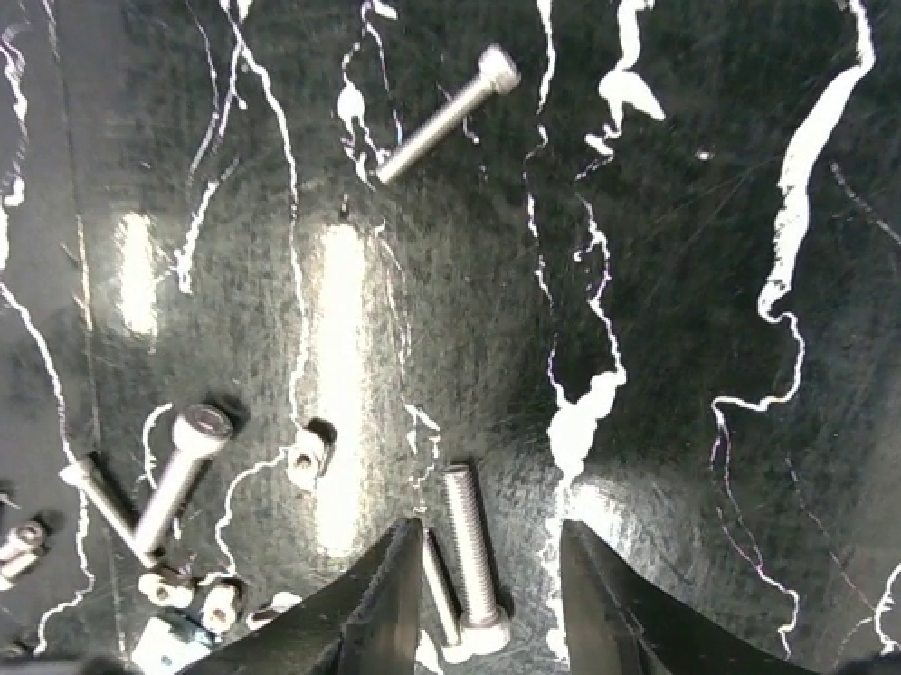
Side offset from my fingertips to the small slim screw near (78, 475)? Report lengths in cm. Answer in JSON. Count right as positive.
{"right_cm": -11.0}

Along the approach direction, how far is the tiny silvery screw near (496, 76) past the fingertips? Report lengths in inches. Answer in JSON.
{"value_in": 2.4}

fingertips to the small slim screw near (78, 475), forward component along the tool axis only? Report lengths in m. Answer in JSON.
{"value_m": 0.033}

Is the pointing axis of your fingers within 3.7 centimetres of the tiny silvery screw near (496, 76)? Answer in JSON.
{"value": false}

